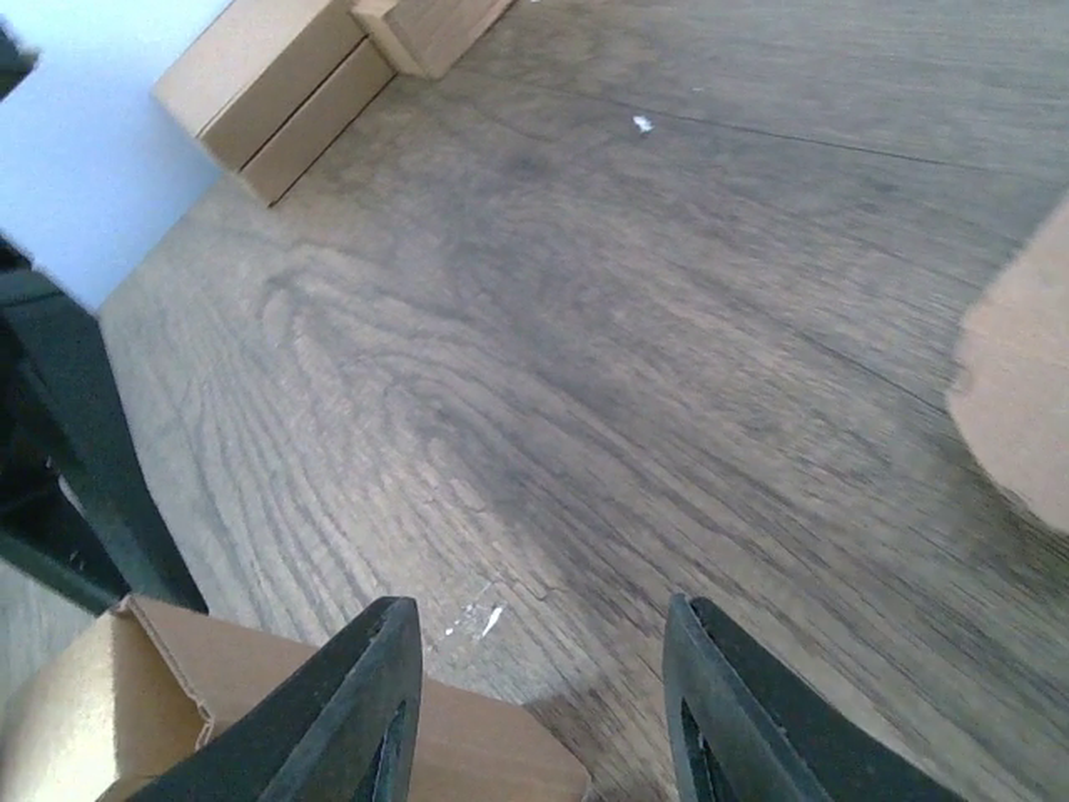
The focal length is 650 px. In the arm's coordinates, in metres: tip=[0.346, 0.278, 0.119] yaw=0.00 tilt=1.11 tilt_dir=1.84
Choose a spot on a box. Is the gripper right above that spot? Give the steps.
Box: at (157, 677)
Where the gripper would land: (724, 731)
Error right in the image ≈ -0.059 m
Error up in the image ≈ -0.005 m (measured parallel to the ground, though from here the point appears above the landing spot)
Image right, in the arm's axes = (cos(yaw), sin(yaw)) = (cos(0.00), sin(0.00)) = (1.000, 0.000)
Image up, in the arm's axes = (-sin(yaw), cos(yaw)) = (0.000, 1.000)
Move = error right * image right + error up * image up = -0.059 * (1.000, 0.000) + (-0.005) * (0.000, 1.000) = (-0.059, -0.005) m
Target = tip + move = (0.346, 0.278) + (-0.059, -0.005) = (0.287, 0.273) m
Distance to move = sqrt((-0.059)^2 + (-0.005)^2) = 0.059 m
Lined up (within 0.02 m)? 0.059 >= 0.02, so no
